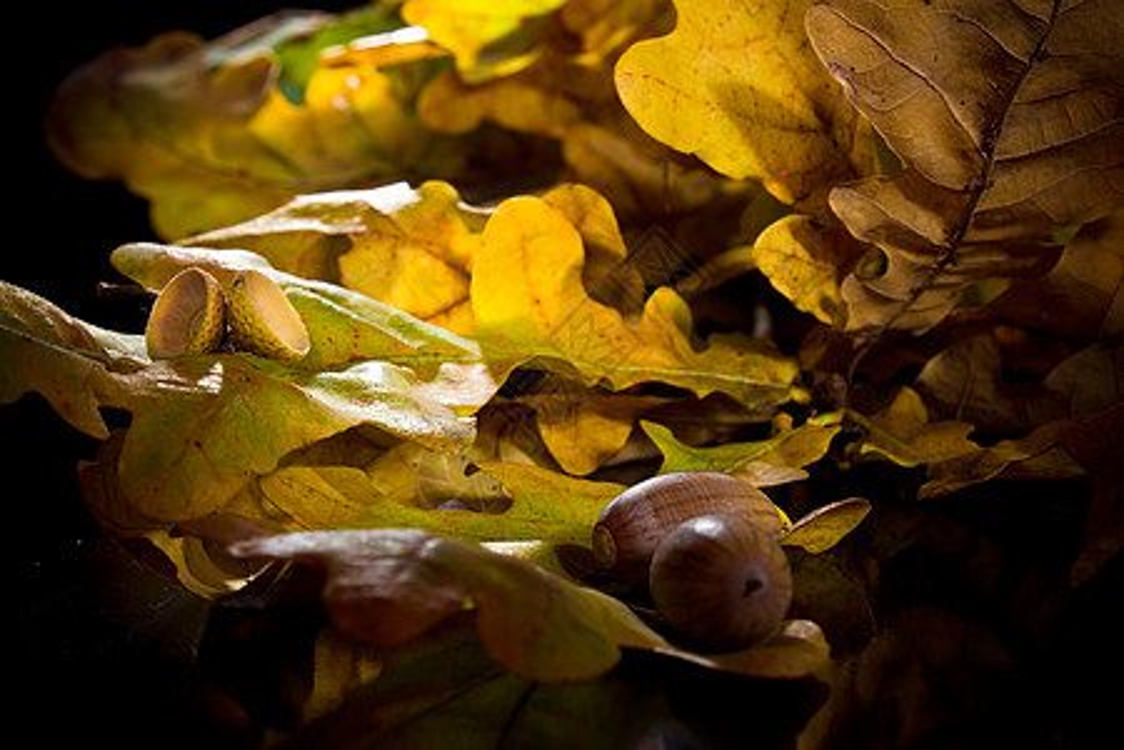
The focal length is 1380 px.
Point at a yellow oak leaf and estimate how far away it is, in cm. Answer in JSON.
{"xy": [598, 331], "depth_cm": 22.9}
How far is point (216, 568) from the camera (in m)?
0.195
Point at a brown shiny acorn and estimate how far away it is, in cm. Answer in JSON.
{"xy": [665, 513], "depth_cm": 18.8}
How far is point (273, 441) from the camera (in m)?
0.191
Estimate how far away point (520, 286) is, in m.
0.225
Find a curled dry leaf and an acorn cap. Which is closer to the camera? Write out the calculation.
Curled dry leaf: pixel (503, 606), depth ≈ 16.4 cm
Acorn cap: pixel (186, 316), depth ≈ 19.8 cm
Depths: 16.4 < 19.8
Closer to the camera: curled dry leaf
